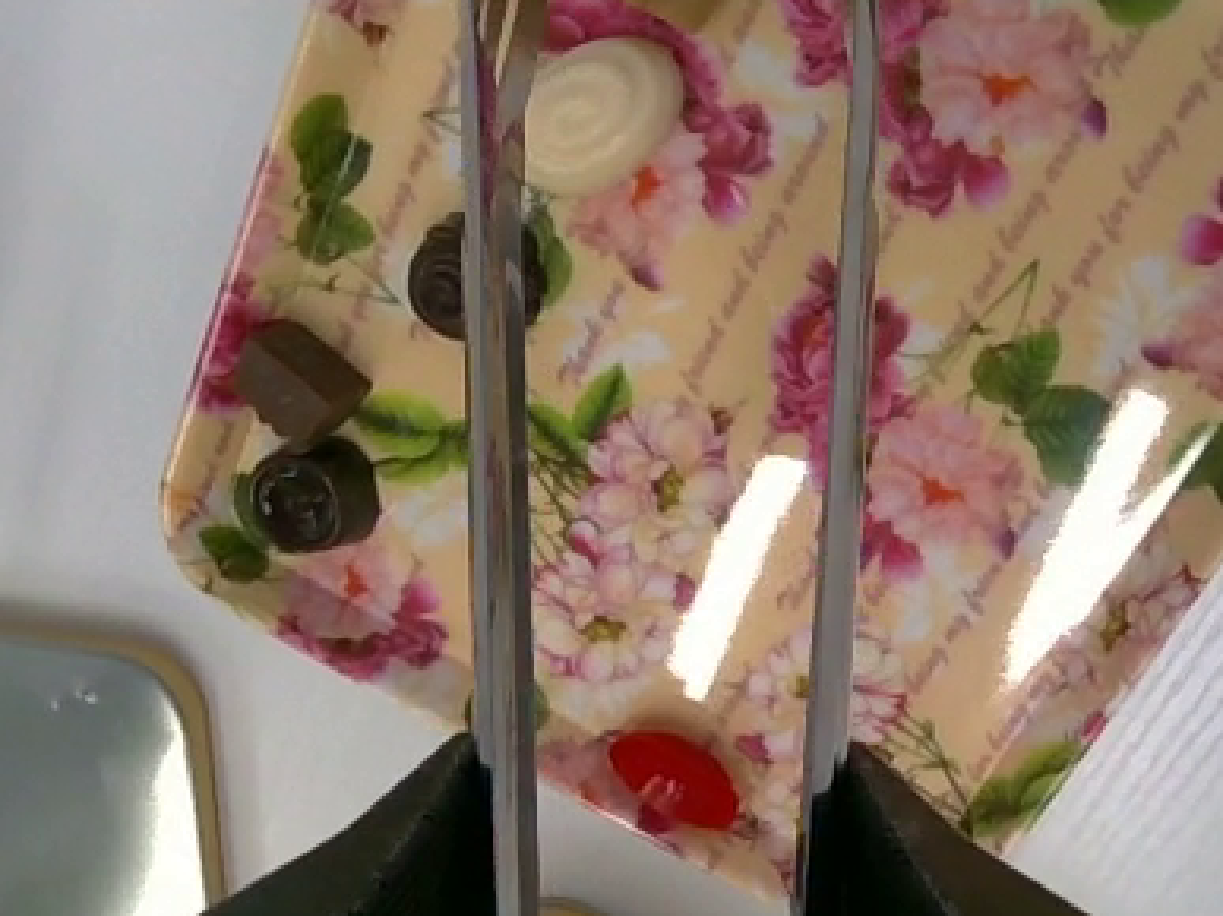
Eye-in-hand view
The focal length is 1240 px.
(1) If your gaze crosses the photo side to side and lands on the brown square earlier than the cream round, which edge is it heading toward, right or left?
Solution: Right.
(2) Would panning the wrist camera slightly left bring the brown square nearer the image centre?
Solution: Yes.
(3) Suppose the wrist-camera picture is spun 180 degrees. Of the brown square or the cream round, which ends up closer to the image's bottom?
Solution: The cream round.
